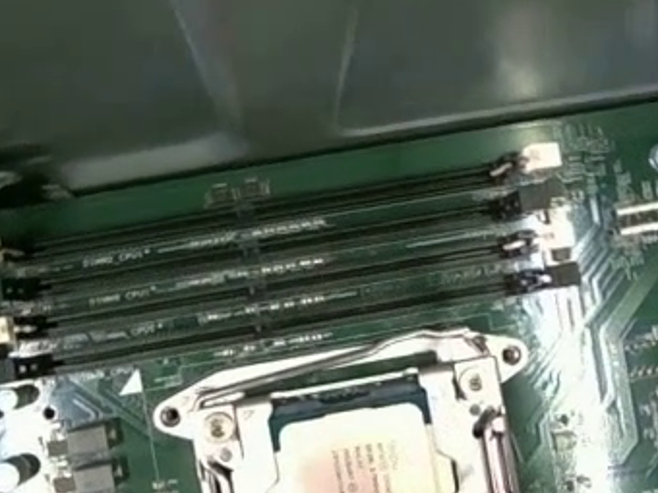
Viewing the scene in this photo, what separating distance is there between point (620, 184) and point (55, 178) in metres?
0.153

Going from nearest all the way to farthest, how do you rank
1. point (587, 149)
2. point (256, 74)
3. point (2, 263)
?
point (256, 74) → point (2, 263) → point (587, 149)

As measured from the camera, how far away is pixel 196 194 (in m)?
0.211

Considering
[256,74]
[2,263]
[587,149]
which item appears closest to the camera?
[256,74]

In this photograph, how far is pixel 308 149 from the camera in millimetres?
212

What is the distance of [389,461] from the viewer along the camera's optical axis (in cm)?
19.6

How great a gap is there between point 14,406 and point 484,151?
143 millimetres

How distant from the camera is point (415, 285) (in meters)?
0.208

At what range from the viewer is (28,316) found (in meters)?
0.199

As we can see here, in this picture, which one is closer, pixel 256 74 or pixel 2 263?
pixel 256 74

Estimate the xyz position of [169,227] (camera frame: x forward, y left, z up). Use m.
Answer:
(0.208, 0.043, 0.005)

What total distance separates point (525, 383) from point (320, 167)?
8.2cm

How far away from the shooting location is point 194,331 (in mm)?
205

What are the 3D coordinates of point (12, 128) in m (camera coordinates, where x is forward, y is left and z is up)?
(0.164, 0.067, 0.025)

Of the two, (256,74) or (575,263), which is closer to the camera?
(256,74)

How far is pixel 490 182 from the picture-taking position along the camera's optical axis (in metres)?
0.210

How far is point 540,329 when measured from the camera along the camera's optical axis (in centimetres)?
21.0

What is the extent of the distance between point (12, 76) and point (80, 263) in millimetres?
79

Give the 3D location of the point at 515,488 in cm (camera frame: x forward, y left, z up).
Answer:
(19.9, -5.0, -6.5)

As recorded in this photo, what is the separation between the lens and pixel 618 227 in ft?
0.702

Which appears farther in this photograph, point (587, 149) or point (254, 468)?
point (587, 149)

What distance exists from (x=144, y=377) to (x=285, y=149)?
0.072 m

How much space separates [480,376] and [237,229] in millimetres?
76
